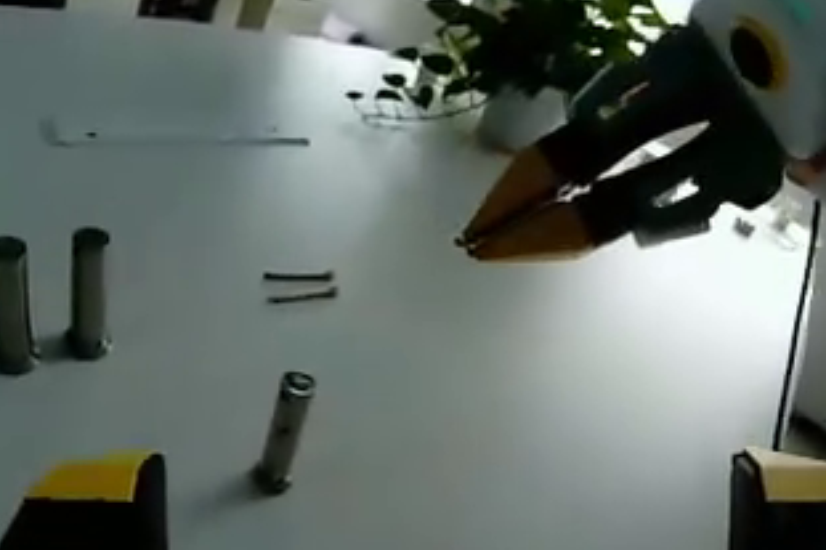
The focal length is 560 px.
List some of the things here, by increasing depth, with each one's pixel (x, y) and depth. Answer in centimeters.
metal cylinder: [296, 389]; 19.8 cm
metal cylinder: [86, 336]; 23.2 cm

